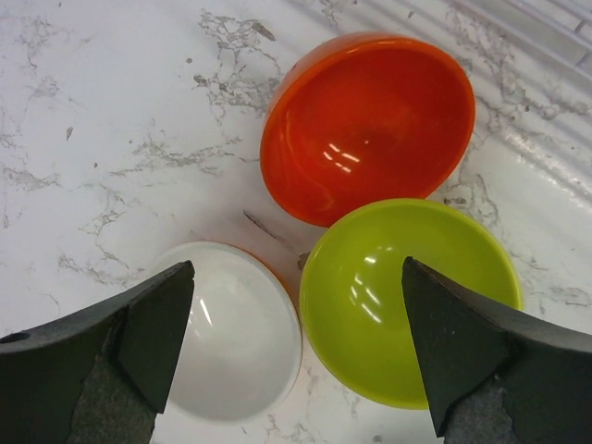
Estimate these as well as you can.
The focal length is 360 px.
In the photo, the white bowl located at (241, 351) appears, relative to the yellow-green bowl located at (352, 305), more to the left.
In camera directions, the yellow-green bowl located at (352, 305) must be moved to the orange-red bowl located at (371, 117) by 1.0 centimeters right, 11.3 centimeters up and 1.0 centimeters back.
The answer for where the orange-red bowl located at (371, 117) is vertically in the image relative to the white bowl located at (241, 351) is up.
